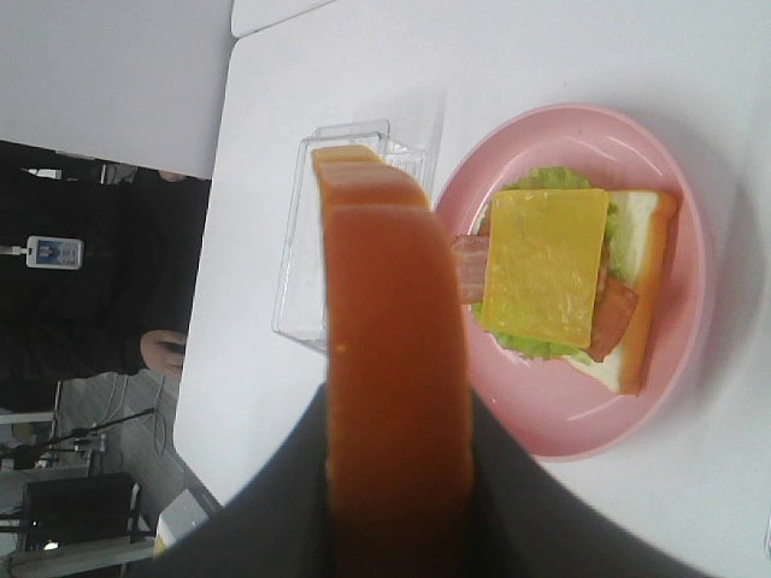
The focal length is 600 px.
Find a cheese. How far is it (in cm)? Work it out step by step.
Location: (547, 231)
Edge pixels: (532, 337), (551, 189)
Size in the image = √((551 − 532)² + (337 − 189)²) = 149 px
Real size ≈ 8.6 cm
Distance = focal length × real size / size in the image = 600 × 8.6 / 149 = 34.6 cm
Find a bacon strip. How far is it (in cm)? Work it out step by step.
Location: (470, 247)
Edge pixels: (470, 235), (470, 302)
Size in the image = 302 − 235 = 67 px
Real size ≈ 4.6 cm
Distance = focal length × real size / size in the image = 600 × 4.6 / 67 = 41.2 cm
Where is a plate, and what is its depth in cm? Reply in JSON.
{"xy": [558, 412], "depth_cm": 36.5}
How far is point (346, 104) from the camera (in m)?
0.612
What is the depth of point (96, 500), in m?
3.217
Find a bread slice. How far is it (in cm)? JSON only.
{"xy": [646, 211], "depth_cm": 31.6}
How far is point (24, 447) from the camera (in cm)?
404.2
